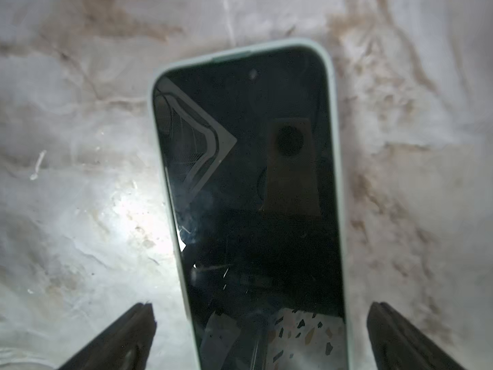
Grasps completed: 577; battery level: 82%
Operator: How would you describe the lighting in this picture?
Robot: Rather dim, with a bright glare on the left.
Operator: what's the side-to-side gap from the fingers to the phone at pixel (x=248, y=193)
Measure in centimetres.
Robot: 0.7 to the left
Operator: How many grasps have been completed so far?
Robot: 577 grasps have been completed so far.
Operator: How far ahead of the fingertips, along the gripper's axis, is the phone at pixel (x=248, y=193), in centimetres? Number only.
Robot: 2.3
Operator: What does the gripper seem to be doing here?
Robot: It seems to be positioned to pick up the phone lying on the marbled surface.
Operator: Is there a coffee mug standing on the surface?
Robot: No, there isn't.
